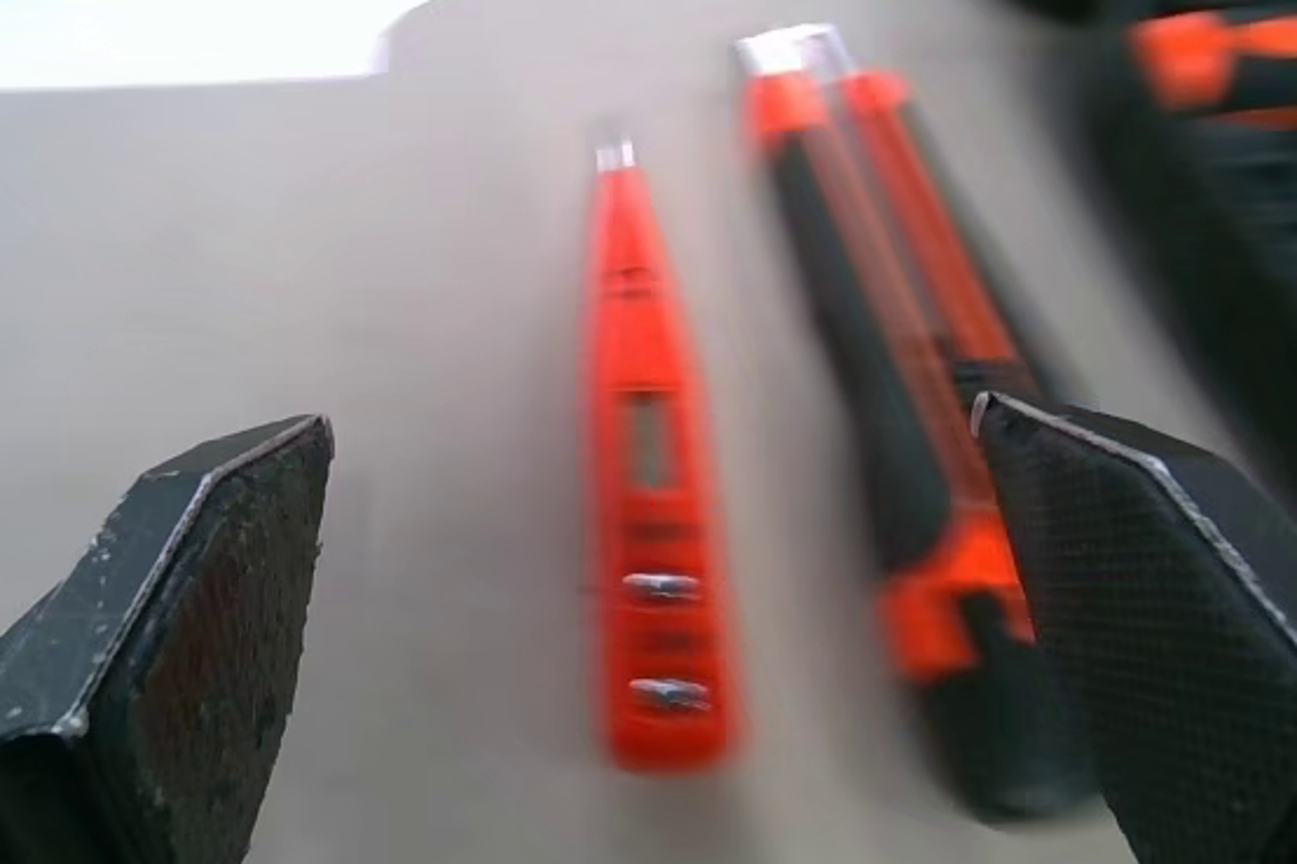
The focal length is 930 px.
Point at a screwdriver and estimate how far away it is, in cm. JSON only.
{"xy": [661, 581], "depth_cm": 12.0}
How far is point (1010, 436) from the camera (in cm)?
9.3
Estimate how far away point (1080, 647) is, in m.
0.079
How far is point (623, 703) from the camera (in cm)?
11.2
